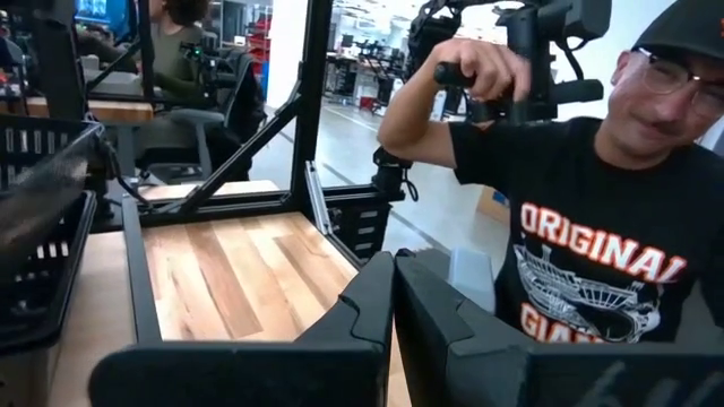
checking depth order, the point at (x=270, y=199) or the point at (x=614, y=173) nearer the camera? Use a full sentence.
Of the point at (x=614, y=173) and the point at (x=270, y=199), the one nearer the lens is the point at (x=614, y=173).
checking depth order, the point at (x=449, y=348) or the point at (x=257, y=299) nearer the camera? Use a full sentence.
Of the point at (x=257, y=299) and the point at (x=449, y=348), the one nearer the lens is the point at (x=449, y=348).
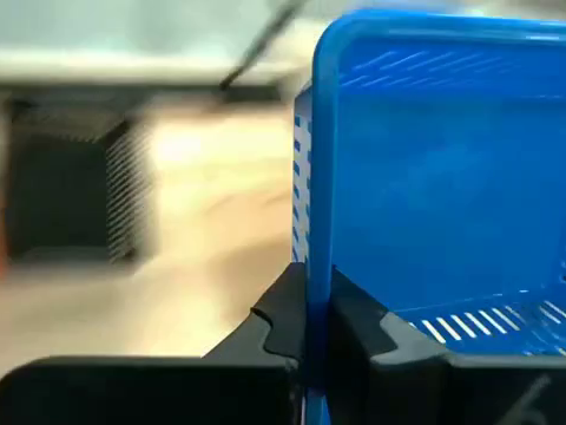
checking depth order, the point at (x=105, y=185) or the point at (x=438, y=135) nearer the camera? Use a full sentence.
Of the point at (x=438, y=135) and the point at (x=105, y=185), the one nearer the lens is the point at (x=438, y=135).
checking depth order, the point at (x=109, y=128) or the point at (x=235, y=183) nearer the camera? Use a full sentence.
Of the point at (x=235, y=183) and the point at (x=109, y=128), the one nearer the lens is the point at (x=109, y=128).
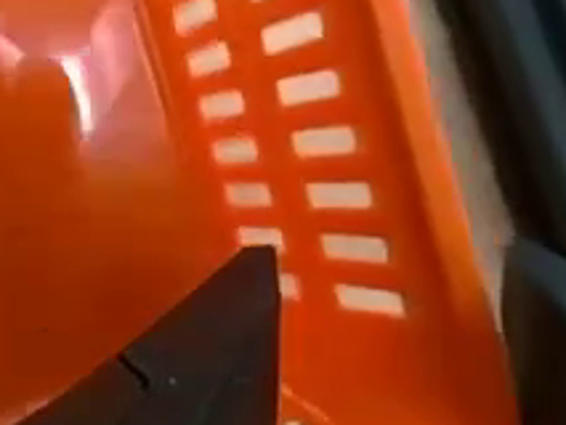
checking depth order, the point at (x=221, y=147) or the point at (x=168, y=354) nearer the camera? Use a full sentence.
Of the point at (x=168, y=354) and the point at (x=221, y=147), the one nearer the lens is the point at (x=168, y=354).
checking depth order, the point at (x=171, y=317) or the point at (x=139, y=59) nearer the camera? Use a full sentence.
Of the point at (x=139, y=59) and the point at (x=171, y=317), the one nearer the lens is the point at (x=171, y=317).
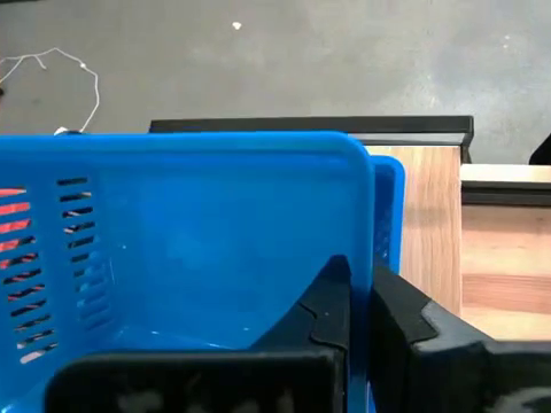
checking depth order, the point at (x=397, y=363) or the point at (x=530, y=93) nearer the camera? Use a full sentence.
Of the point at (x=530, y=93) and the point at (x=397, y=363), the one nearer the lens is the point at (x=397, y=363).
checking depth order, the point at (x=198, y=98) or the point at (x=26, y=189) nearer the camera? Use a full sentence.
Of the point at (x=26, y=189) and the point at (x=198, y=98), the one nearer the lens is the point at (x=26, y=189).
